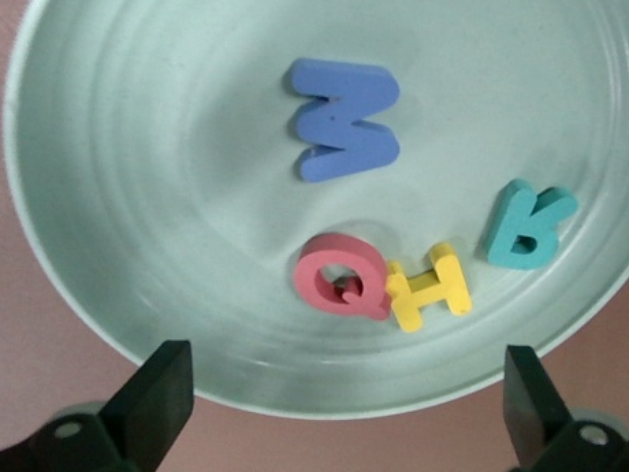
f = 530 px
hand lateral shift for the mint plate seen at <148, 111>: 6.0 centimeters to the left
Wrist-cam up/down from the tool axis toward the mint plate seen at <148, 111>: up
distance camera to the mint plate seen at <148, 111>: 15.9 centimeters
